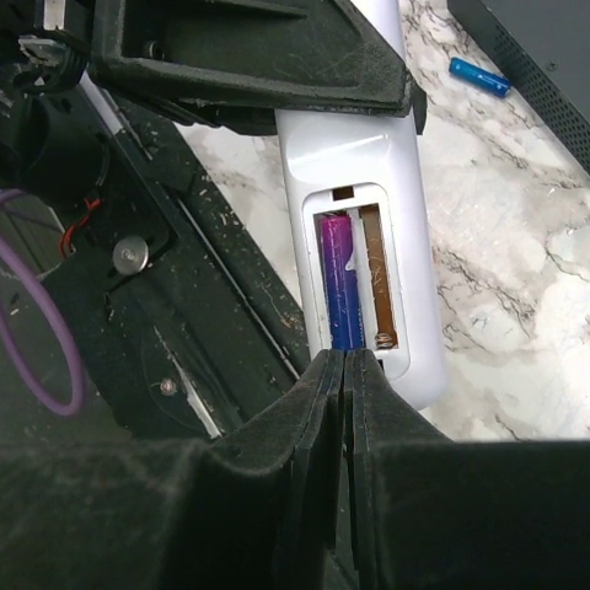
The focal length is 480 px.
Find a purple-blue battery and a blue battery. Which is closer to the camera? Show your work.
Purple-blue battery: pixel (344, 312), depth ≈ 15.0 cm
Blue battery: pixel (487, 80), depth ≈ 31.1 cm
Comparison: 15.0 < 31.1
Closer to the camera: purple-blue battery
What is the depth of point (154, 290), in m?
0.350
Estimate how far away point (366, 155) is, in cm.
14.4
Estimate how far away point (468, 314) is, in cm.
30.2
